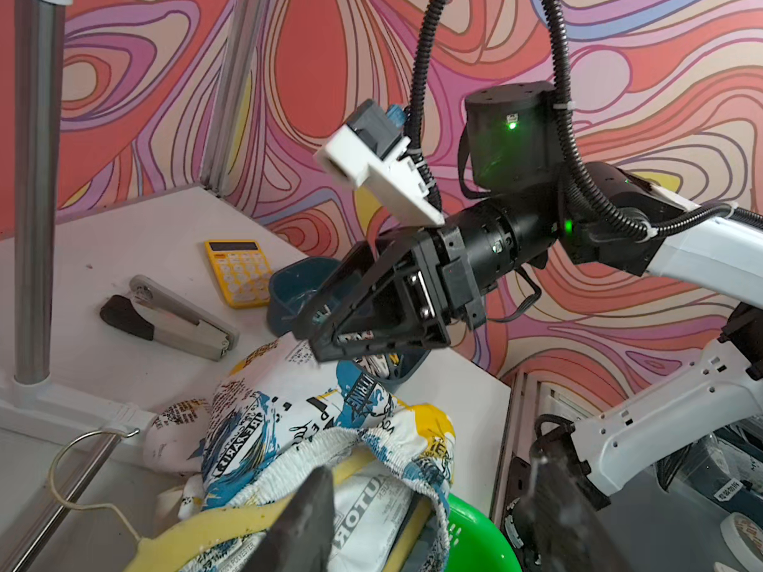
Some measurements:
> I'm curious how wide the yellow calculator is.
0.084 m.
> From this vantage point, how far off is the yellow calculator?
0.687 m.
